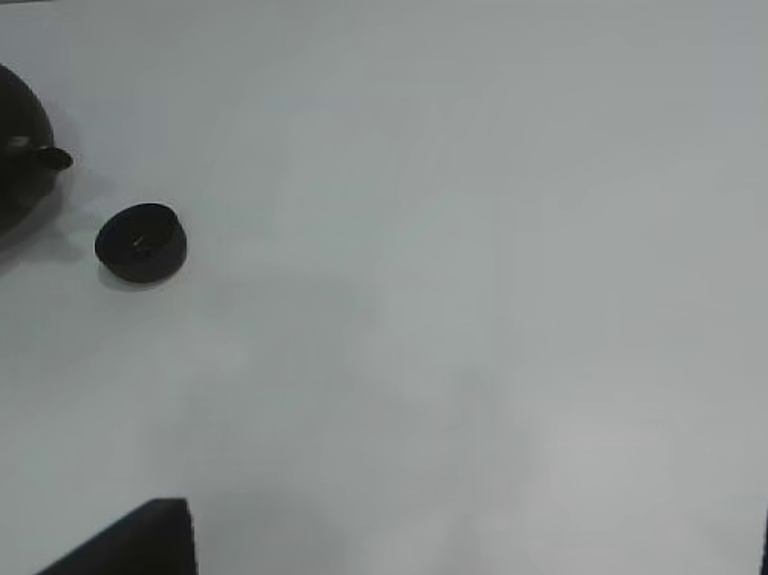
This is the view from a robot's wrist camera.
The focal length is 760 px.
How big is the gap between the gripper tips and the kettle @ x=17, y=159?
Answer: 39.1 cm
